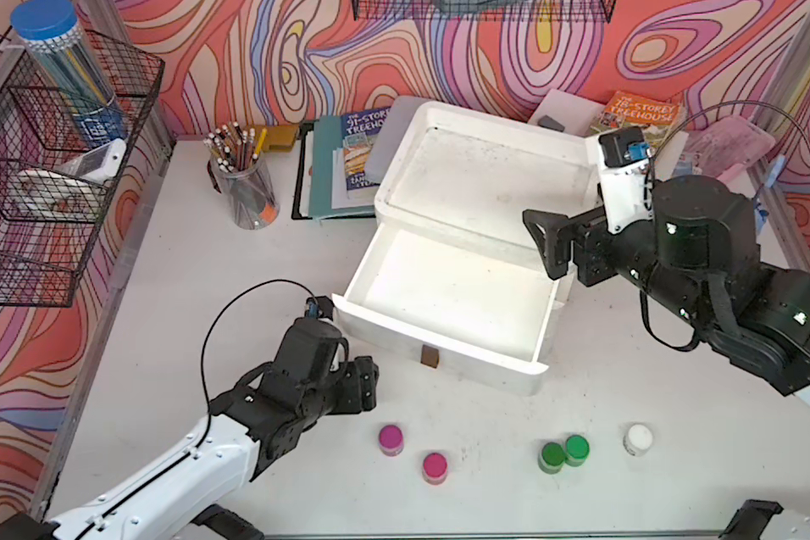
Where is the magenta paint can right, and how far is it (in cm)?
(435, 467), 80.9 cm
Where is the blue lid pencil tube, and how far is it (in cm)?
(48, 25), 70.2 cm
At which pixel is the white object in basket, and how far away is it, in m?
(91, 166), 0.741 m
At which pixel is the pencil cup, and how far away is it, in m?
(235, 150), 1.003 m
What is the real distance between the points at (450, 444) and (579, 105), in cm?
64.6
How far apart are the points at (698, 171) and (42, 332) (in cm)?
109.3
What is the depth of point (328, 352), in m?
0.686
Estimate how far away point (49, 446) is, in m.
0.899
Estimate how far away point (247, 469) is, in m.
0.578
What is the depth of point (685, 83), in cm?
117.7
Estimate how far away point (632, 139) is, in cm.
54.7
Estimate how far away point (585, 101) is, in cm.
117.1
